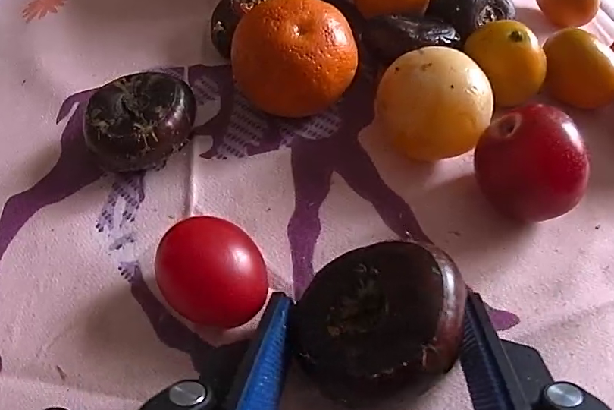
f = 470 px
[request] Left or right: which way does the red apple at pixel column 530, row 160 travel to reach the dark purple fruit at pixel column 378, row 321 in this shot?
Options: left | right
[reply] left
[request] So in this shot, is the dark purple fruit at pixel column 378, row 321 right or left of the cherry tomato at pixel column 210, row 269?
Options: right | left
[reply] right
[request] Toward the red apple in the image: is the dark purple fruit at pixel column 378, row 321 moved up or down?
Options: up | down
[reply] up
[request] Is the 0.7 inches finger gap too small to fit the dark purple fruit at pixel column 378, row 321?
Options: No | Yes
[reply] Yes
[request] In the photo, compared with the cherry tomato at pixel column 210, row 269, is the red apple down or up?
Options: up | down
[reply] up
